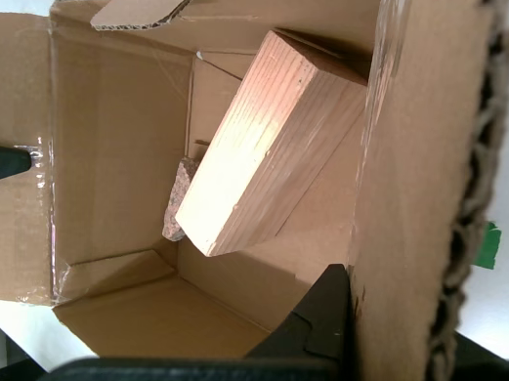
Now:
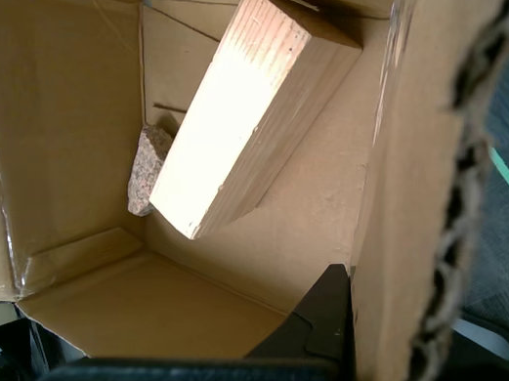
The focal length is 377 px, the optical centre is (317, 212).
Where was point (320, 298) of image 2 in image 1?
on the gripper
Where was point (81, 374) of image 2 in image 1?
on the gripper
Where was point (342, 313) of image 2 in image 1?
on the gripper
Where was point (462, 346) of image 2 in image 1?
on the gripper
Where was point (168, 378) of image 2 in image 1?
on the gripper
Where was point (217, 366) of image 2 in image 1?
on the gripper
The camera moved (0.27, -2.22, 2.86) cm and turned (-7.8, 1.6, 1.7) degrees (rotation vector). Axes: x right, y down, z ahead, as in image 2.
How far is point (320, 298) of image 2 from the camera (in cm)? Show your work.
Match in image 1: it moves with the camera, so can't triangulate
Depth: about 7.9 cm
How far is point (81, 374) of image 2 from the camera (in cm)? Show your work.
Match in image 1: it moves with the camera, so can't triangulate
Depth: about 3.3 cm
